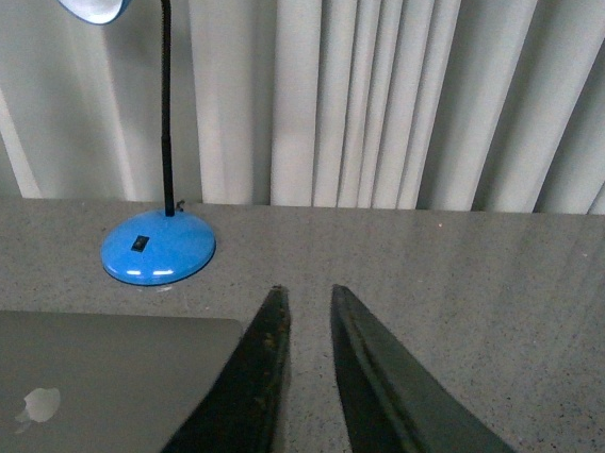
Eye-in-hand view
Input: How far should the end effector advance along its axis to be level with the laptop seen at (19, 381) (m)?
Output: 0.157
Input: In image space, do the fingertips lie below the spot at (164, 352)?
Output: no
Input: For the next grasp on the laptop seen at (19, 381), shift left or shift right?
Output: left
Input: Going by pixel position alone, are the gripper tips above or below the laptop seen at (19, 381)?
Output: above
